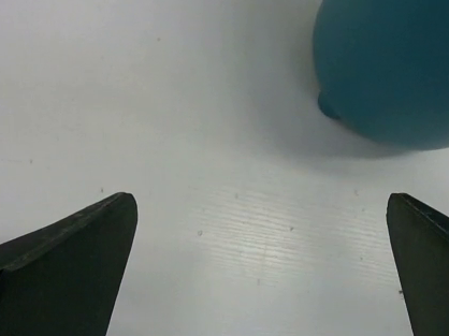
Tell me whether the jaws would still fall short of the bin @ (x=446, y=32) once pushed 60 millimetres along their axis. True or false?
True
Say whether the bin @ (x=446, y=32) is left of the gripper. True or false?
False
